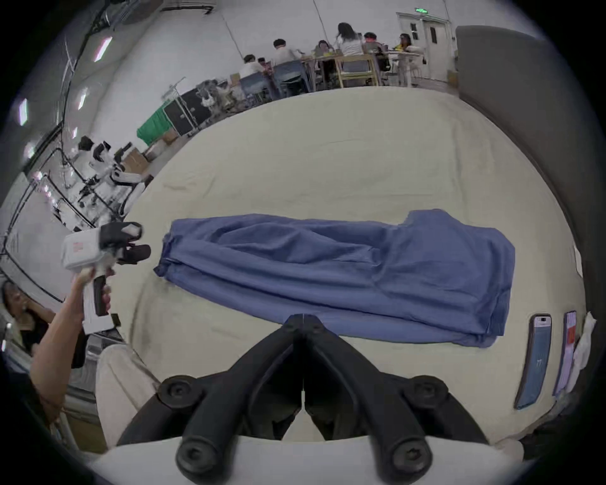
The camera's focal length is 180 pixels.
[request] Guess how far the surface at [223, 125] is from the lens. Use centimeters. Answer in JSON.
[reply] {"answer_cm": 101.3}
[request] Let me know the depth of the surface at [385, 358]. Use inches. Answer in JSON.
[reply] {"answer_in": 6.6}
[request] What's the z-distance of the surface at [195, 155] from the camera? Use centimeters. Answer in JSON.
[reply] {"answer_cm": 78.9}
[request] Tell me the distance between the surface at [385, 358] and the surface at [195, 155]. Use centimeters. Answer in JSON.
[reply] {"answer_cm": 110.3}
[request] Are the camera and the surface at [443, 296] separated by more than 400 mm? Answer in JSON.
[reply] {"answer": false}
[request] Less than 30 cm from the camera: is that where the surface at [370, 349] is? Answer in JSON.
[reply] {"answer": true}
